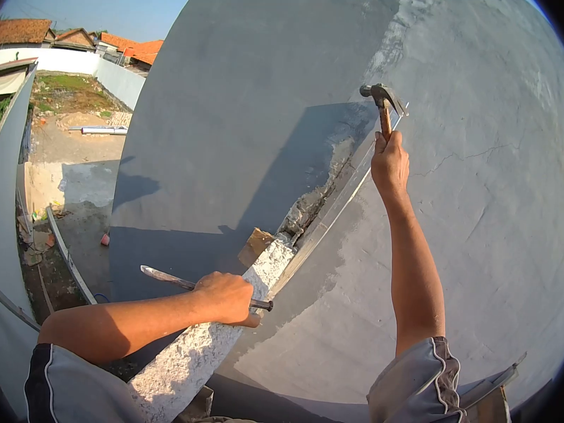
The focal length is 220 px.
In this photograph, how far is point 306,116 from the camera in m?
0.59

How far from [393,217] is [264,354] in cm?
87.6

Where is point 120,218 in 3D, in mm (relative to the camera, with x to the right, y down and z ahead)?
(-904, 46, 976)

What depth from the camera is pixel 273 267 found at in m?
0.55

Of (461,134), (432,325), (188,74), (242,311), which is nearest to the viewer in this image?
(432,325)

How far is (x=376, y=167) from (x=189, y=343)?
442mm

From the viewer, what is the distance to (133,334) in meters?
0.20

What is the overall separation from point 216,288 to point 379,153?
37.6cm

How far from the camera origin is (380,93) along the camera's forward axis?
331 mm

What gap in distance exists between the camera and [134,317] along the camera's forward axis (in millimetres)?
208

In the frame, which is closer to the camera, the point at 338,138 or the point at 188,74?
the point at 338,138

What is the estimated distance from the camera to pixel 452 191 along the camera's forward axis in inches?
18.97

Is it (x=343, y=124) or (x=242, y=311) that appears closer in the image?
(x=242, y=311)

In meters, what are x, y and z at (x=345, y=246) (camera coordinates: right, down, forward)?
(0.192, 0.106, 0.634)

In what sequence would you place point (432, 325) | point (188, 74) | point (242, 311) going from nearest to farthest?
point (432, 325) → point (242, 311) → point (188, 74)

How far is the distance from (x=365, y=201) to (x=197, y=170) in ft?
1.91

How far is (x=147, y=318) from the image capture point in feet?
0.72

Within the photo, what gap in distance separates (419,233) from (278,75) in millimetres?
575

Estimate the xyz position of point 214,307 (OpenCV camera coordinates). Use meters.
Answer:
(-0.100, 0.147, 0.297)

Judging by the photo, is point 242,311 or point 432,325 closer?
point 432,325

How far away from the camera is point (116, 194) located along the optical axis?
95.4 centimetres

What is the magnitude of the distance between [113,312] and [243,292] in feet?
0.72

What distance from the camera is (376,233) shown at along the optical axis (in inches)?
23.30
